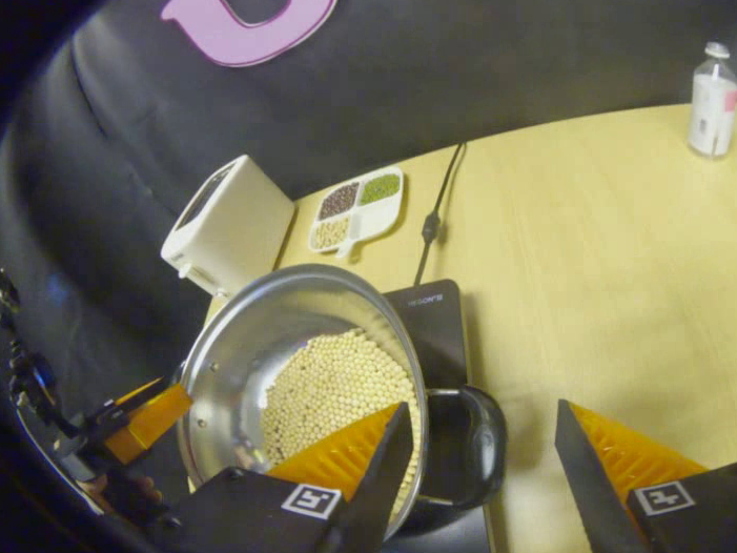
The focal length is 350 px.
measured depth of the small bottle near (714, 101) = 0.176 meters
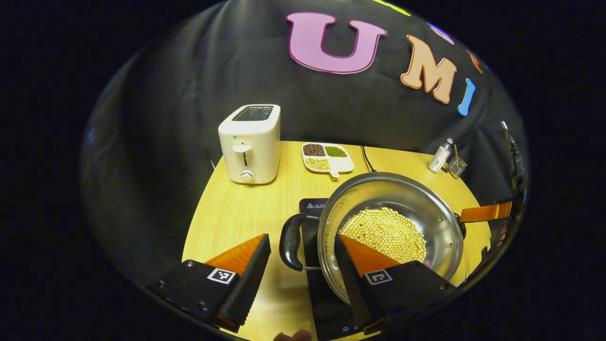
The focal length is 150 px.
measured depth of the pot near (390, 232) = 0.201 meters
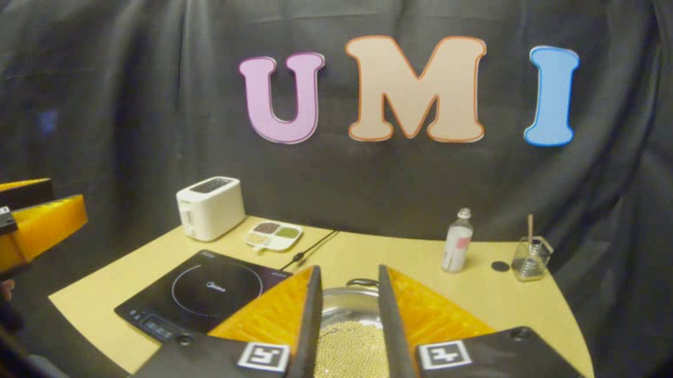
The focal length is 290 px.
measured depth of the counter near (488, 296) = 0.545 meters
